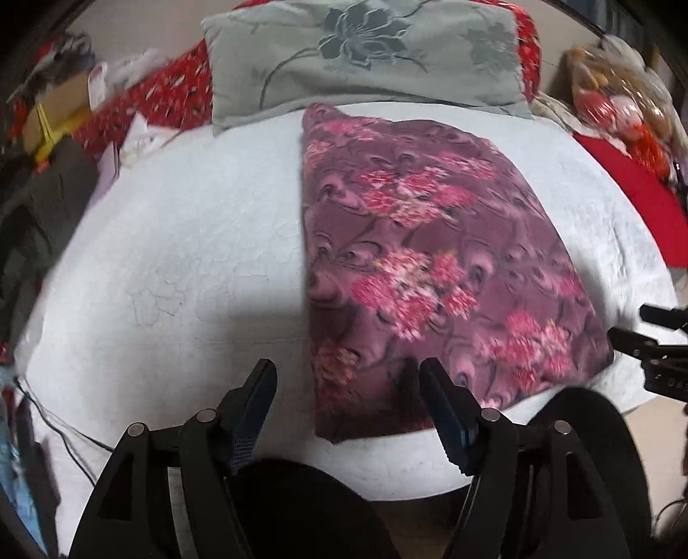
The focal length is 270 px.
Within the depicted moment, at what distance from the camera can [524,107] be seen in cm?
38.3

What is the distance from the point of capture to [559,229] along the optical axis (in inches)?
8.17

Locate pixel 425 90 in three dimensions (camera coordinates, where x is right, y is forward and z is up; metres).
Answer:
(0.152, 0.382, 0.378)

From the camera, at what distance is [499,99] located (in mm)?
384

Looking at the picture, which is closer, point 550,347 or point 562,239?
point 550,347

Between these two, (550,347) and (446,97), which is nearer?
(550,347)

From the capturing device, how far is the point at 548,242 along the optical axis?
0.174m

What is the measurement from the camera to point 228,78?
1.026ft

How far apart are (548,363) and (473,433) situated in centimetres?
12.1

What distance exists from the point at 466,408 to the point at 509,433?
0.020 metres

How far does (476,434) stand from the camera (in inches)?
2.63

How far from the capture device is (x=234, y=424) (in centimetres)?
7.1

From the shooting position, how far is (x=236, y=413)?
7.7cm

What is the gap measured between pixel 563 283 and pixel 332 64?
482mm

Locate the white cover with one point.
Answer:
(181, 240)

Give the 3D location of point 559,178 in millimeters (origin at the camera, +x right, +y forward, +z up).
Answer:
(313, 267, 163)

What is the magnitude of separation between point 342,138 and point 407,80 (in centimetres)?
29.3

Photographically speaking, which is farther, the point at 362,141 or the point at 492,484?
the point at 362,141
